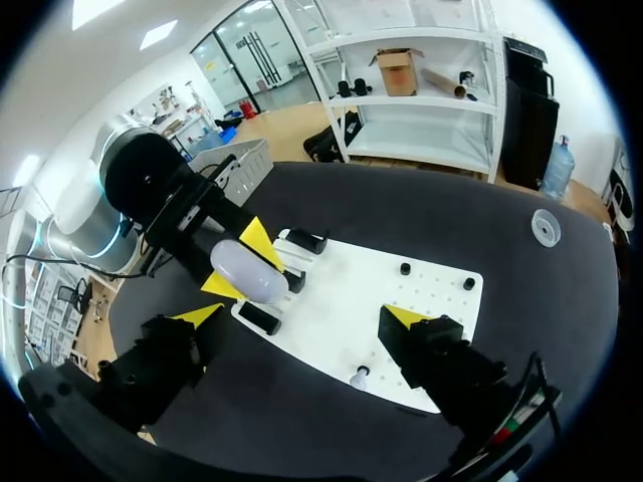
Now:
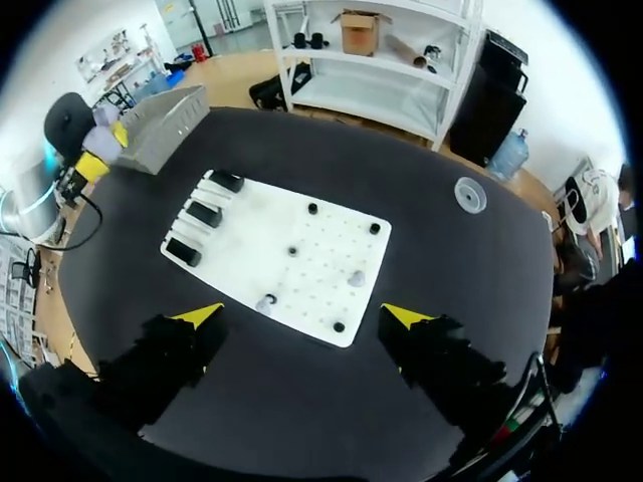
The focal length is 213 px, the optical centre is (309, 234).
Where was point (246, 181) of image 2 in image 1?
[329, 241]
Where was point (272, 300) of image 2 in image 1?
[366, 372]
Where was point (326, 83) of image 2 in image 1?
[376, 130]
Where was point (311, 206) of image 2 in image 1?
[404, 266]
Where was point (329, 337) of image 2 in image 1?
[425, 406]
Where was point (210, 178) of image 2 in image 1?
[287, 238]
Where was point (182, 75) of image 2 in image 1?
[234, 132]
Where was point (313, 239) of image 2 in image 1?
[408, 302]
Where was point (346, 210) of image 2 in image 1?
[436, 266]
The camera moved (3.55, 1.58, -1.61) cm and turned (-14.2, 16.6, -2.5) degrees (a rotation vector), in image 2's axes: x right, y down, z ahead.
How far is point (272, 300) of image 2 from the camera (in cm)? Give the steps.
In image 1: (366, 372)
Lens distortion: too large to triangulate
Depth ≈ 22.2 cm
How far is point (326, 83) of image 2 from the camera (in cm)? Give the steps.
In image 1: (376, 130)
Lens distortion: too large to triangulate
Depth ≈ 142.9 cm
